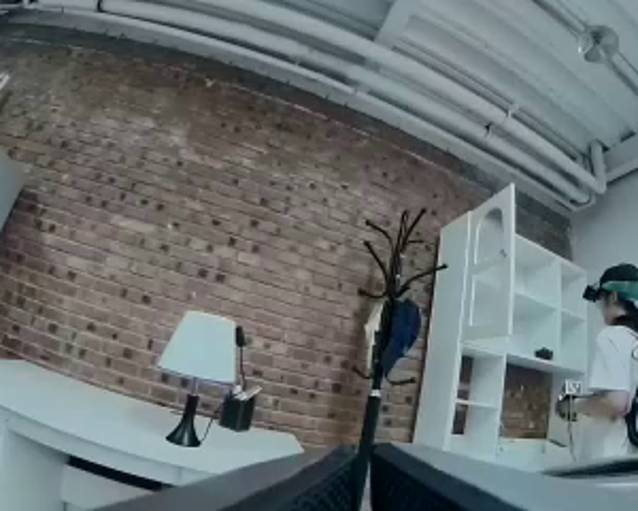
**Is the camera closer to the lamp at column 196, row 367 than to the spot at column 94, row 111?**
yep

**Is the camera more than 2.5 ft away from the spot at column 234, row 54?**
yep

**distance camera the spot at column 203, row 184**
5.0 ft

